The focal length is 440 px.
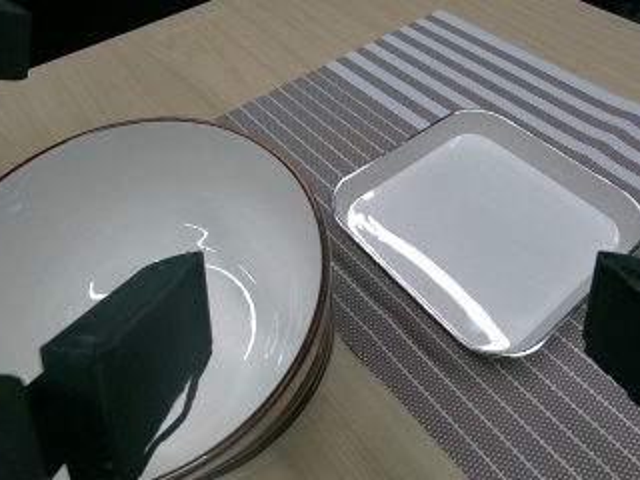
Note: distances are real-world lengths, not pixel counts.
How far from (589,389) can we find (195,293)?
0.691 ft

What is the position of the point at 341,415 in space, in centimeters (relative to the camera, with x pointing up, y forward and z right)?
(-8.6, 21.4, 1.1)

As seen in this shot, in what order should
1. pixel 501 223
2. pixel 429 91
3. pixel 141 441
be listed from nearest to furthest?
pixel 141 441
pixel 501 223
pixel 429 91

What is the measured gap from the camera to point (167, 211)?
18.7 cm

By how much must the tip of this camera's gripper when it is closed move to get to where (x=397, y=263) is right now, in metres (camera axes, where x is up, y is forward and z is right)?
(-0.007, 0.149, 0.028)

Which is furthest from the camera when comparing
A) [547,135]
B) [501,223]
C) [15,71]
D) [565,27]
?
[565,27]

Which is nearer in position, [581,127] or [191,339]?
[191,339]

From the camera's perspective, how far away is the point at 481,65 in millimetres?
375

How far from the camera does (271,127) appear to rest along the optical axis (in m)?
0.348

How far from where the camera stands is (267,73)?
1.291ft

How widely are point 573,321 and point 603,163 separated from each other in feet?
0.443

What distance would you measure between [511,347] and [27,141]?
0.388 meters

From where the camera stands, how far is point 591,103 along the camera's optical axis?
333 millimetres

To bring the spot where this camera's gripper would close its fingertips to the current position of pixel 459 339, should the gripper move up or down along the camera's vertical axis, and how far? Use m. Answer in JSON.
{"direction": "down", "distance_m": 0.044}

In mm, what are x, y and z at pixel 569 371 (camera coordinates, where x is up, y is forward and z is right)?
(-68, 213, 128)

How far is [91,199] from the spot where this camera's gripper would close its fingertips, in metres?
0.129

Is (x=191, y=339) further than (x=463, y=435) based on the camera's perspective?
No

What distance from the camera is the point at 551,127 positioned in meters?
0.320

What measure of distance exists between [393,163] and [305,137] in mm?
79

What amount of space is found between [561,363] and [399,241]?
0.113m

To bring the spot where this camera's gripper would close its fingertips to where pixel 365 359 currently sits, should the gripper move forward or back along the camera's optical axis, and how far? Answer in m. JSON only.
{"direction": "forward", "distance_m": 0.118}

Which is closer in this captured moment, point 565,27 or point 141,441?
point 141,441

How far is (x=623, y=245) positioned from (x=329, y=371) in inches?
7.44

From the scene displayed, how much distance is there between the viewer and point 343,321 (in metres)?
0.244

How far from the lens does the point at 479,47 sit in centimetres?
39.2

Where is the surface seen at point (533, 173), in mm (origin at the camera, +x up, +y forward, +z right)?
(47, 290, 149)

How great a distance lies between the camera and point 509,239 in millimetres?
262
